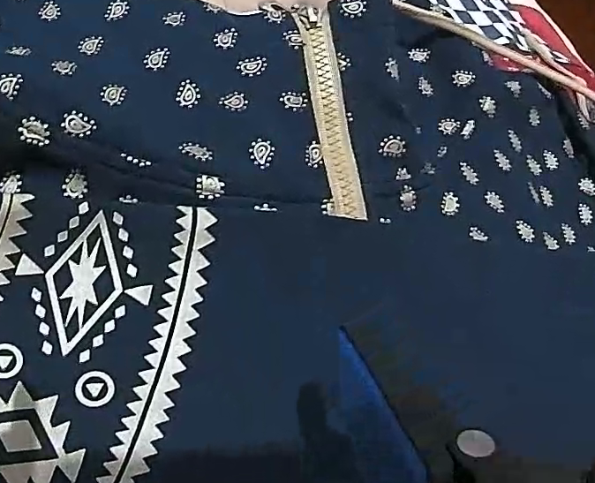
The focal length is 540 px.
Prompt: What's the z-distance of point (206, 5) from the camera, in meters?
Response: 0.223 m.

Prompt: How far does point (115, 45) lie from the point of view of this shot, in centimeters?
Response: It's about 20.1 cm away.

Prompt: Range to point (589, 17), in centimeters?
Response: About 149.8 cm from the camera.

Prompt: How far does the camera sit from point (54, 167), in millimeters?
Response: About 171 mm from the camera.

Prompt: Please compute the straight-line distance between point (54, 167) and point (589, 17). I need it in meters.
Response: Estimated: 1.841 m.

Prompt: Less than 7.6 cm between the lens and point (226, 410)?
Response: No.

